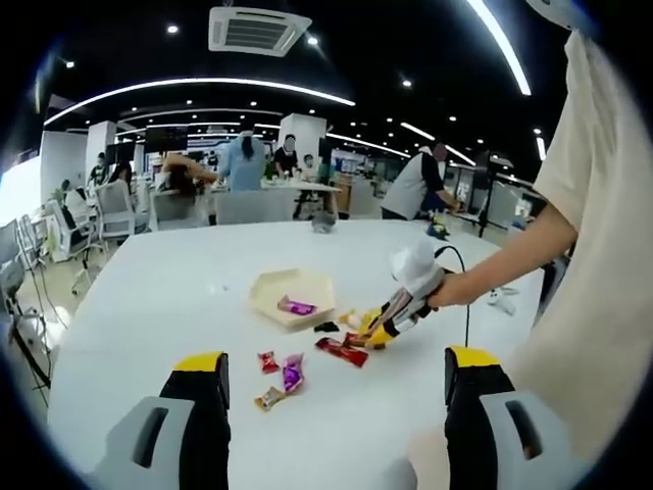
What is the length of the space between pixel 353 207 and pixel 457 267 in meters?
3.90

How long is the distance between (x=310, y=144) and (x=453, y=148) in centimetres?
401.2

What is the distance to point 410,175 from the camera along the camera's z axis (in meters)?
1.58

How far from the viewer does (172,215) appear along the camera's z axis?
1.46 m

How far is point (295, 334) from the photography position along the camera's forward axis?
40.8 centimetres

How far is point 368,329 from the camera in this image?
421mm

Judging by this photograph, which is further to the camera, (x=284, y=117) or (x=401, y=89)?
(x=284, y=117)

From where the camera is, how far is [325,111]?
504.6cm

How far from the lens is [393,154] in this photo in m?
5.53

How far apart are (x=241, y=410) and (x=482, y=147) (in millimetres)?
6647

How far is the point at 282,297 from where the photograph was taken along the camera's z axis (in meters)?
0.51

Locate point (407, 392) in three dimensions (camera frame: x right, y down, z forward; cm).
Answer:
(12.8, 23.8, 29.5)

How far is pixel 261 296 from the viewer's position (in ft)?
1.63

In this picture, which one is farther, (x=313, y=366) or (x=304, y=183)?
(x=304, y=183)

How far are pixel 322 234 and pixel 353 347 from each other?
2.323ft

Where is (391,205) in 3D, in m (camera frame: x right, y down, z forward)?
(0.479, -0.376, 1.687)

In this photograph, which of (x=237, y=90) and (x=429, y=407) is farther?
(x=237, y=90)

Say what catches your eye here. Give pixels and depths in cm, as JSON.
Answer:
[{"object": "container", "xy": [267, 286], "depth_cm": 54.0}, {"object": "table", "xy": [214, 271], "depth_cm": 58.0}]
